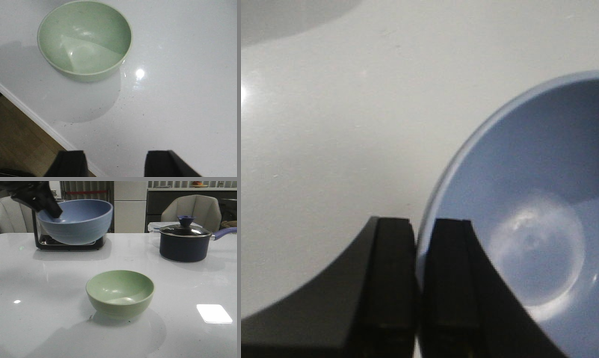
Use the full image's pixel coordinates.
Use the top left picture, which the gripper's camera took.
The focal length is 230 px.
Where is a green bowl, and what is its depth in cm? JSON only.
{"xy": [84, 41], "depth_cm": 37.6}
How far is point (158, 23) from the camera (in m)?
0.422
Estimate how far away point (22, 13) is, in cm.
41.2
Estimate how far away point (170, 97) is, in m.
0.360
